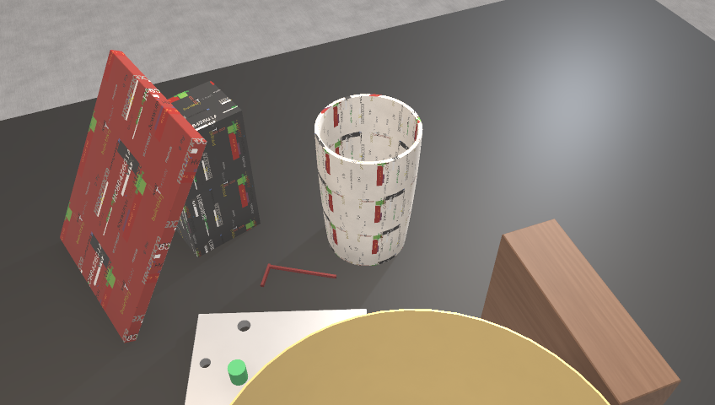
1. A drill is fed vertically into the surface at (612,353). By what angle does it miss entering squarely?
0 degrees
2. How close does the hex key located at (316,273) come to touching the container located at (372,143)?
0.023 m
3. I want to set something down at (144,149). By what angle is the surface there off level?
59 degrees
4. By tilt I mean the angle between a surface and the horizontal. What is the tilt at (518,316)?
90 degrees
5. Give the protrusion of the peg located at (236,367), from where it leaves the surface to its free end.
0.020 m
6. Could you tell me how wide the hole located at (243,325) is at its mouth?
0.014 m
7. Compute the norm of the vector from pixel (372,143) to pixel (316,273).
0.157 m
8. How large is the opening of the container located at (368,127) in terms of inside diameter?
0.100 m
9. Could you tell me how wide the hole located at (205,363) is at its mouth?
0.011 m
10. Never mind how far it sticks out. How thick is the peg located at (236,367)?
0.017 m
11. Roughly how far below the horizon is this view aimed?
47 degrees
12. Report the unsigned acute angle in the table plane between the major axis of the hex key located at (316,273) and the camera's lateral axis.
11 degrees
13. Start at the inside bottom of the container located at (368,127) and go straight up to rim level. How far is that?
0.163 m
